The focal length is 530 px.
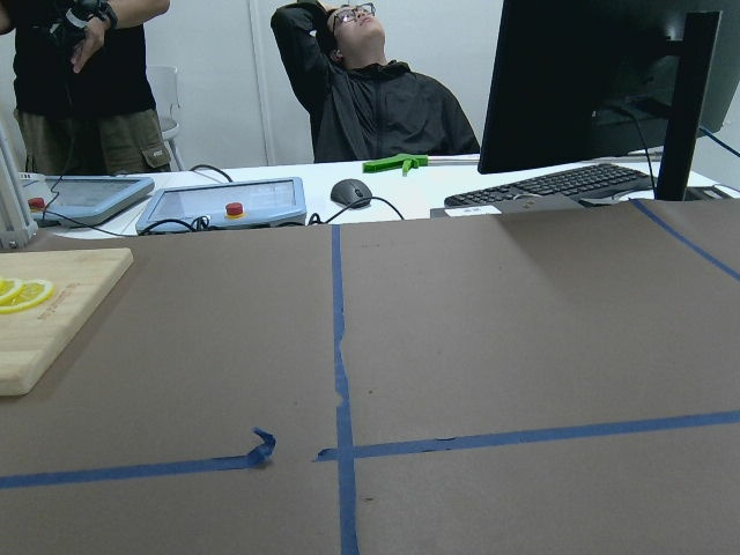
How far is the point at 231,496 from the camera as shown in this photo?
31.6 cm

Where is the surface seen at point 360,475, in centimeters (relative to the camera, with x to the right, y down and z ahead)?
(-0.7, 12.2, 32.7)

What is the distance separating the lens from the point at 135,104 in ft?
5.245

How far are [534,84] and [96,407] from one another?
2.055ft

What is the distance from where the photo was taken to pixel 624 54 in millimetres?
733

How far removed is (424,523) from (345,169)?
3.544ft

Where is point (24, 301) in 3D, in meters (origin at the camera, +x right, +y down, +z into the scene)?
(-0.320, 0.024, 0.492)

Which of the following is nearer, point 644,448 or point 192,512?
point 192,512

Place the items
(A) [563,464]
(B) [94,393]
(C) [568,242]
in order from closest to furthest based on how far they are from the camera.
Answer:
(A) [563,464] → (B) [94,393] → (C) [568,242]

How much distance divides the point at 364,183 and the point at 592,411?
2.903ft

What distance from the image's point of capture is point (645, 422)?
36.0cm

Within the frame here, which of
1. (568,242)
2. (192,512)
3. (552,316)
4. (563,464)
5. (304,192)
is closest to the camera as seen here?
(192,512)

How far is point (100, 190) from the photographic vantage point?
1113 millimetres

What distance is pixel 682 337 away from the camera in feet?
1.465

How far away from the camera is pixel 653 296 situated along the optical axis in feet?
1.668

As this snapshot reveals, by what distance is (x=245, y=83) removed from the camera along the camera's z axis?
2.407m

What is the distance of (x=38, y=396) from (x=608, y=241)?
59.0 centimetres

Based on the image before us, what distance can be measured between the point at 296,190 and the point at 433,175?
13.42 inches

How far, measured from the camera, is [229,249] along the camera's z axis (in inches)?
25.07

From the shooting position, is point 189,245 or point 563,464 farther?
point 189,245

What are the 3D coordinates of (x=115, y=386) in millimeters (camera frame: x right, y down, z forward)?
(-198, 86, 412)

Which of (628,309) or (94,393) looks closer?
(94,393)

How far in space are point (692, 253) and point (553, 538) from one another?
43.0 cm
